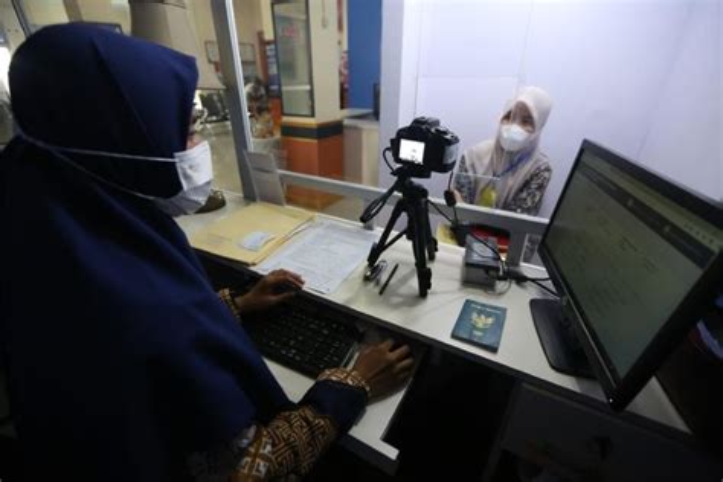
Teleop here, how wide is the digital camera so I can set the jaws? Round it. Don't use digits.
Answer: Eleven centimetres.
What's the overall length of the camera tripod? Round it. Don't use digits.
Answer: Twenty-three centimetres.
How far apart are the document on desk at (252, 232) and the camera tripod at (411, 231) in real space, point to point? Round it. Don't use digits.
Answer: Thirty-eight centimetres.
Report the depth value at the camera tripod. Round it. Don't use digits.
Answer: Sixty-nine centimetres.
Which sits closer to the camera, the document on desk at (252, 232) or the monitor stand, in this frame?
Answer: The monitor stand.
